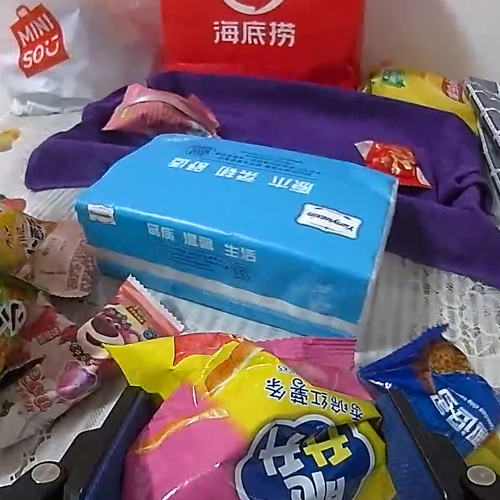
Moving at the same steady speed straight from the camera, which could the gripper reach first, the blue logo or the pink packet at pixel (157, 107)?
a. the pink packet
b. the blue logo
b.
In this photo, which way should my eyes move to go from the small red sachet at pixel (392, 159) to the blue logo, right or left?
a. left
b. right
a.
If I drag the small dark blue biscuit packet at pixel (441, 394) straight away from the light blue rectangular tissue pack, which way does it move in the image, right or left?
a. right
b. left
a.
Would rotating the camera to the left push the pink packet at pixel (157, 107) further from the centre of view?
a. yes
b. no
b.
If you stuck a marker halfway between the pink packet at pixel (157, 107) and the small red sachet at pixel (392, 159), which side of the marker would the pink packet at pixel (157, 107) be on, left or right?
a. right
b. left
b.
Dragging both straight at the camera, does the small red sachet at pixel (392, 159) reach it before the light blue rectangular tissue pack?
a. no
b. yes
a.
